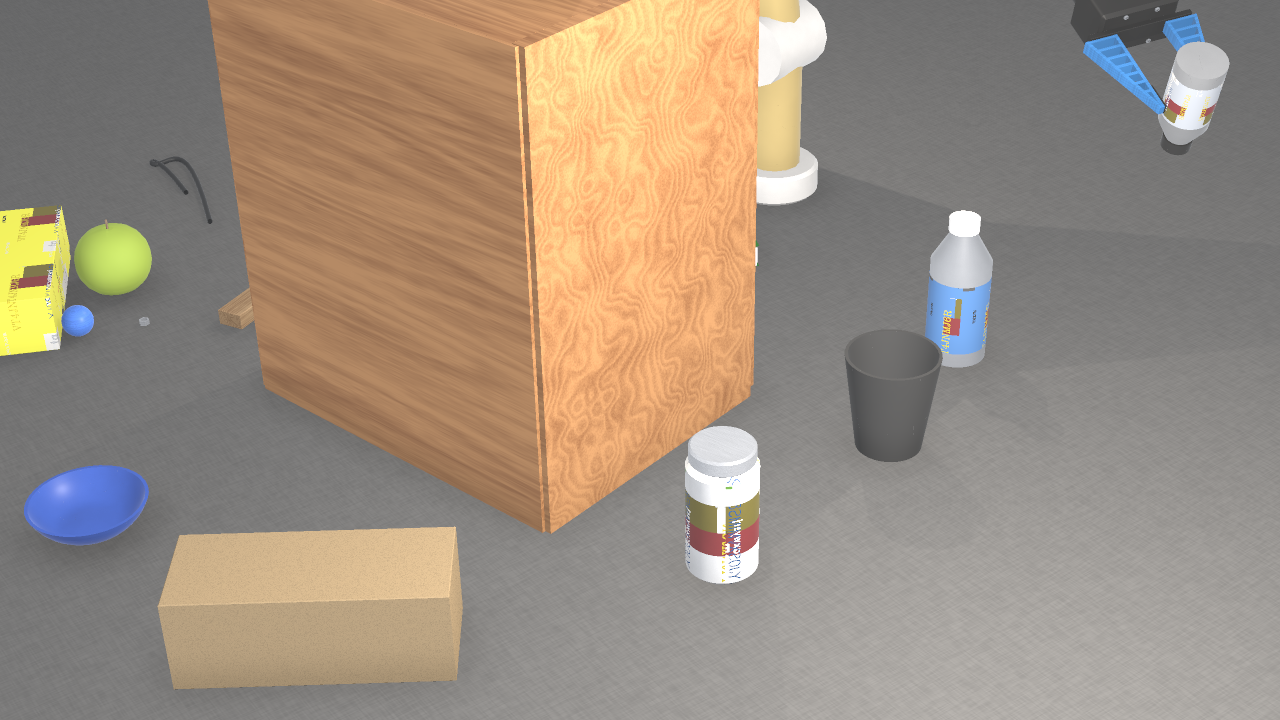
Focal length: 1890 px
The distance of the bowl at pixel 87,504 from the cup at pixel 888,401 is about 0.72 m.
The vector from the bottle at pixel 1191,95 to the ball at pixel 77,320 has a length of 1.12 m.
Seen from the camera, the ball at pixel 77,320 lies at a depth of 1.94 m.
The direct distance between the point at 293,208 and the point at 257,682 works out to 0.44 m.
